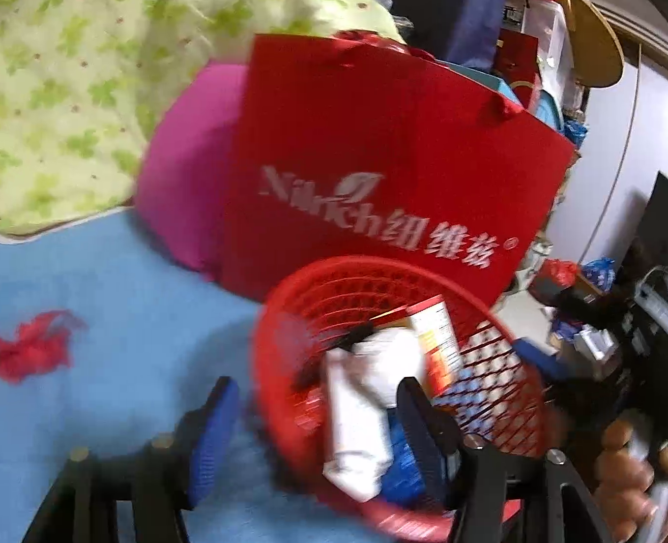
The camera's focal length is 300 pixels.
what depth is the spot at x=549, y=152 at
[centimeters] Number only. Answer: 21
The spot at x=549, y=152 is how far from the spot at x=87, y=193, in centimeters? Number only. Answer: 89
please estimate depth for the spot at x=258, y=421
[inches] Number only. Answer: 10
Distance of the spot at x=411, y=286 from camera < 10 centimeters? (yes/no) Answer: No
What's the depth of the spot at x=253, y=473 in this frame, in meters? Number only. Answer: 0.20
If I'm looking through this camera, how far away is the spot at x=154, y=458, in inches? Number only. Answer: 2
